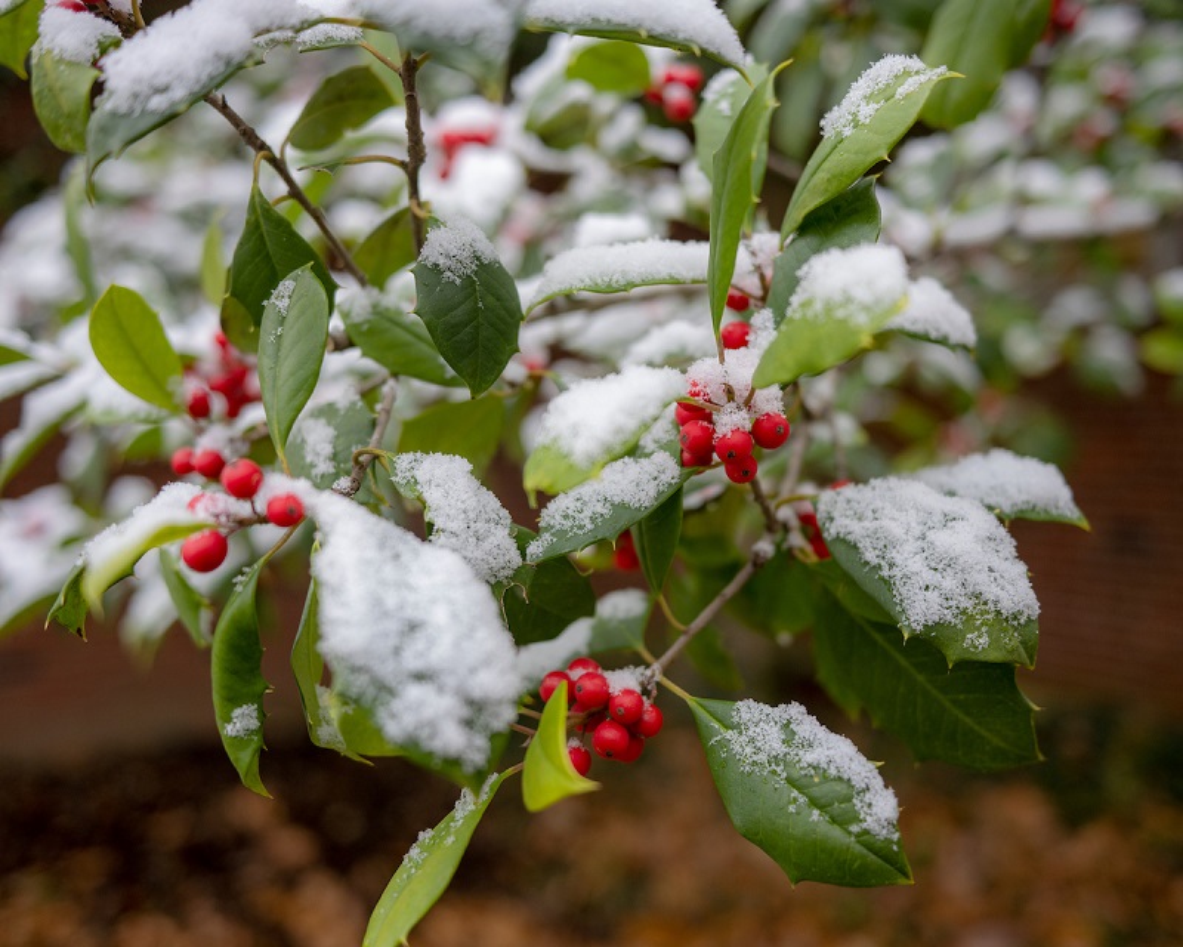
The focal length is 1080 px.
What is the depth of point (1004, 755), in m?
0.274
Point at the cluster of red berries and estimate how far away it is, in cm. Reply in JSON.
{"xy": [238, 489], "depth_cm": 23.9}
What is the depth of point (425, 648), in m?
0.183
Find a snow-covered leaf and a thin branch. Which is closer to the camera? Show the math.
Snow-covered leaf: at (240, 678), depth: about 23.7 cm
Thin branch: at (287, 179), depth: about 27.8 cm
Depths: 23.7 < 27.8
Closer to the camera: snow-covered leaf
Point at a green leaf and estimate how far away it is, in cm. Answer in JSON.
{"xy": [737, 188], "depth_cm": 22.4}
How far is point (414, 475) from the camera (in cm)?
23.9
